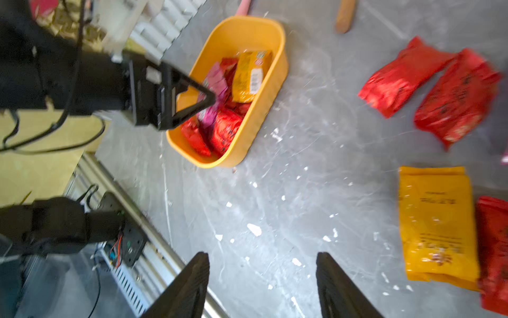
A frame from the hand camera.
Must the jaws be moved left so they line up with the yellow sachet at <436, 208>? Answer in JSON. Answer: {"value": false}
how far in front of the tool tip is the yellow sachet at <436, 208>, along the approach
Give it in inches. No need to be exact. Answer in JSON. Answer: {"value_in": 3}
